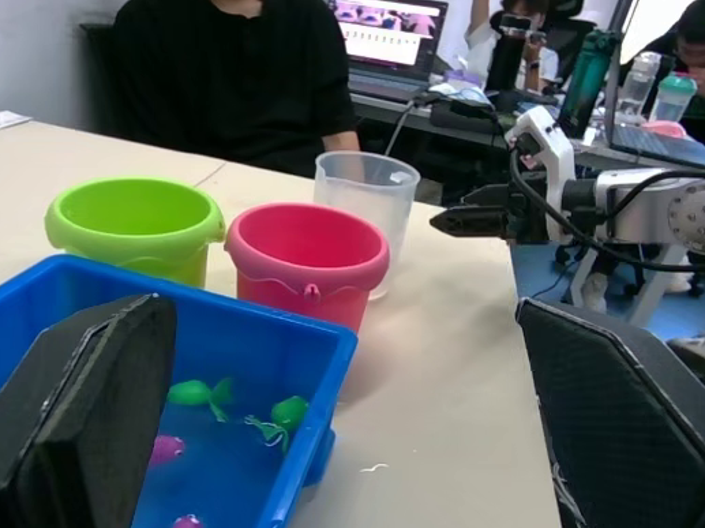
camera to the spot at pixel 591,115 distance pls
Round it.
=> roughly 123 cm
camera to the spot at pixel 152,187 distance pls
Round it.
=> roughly 41 cm
camera to the spot at pixel 659,56 distance pls
Round it.
=> roughly 141 cm
camera to the spot at pixel 525,37 distance pls
Round it.
=> roughly 134 cm
camera to the spot at pixel 295,71 distance pls
Round it.
=> roughly 105 cm
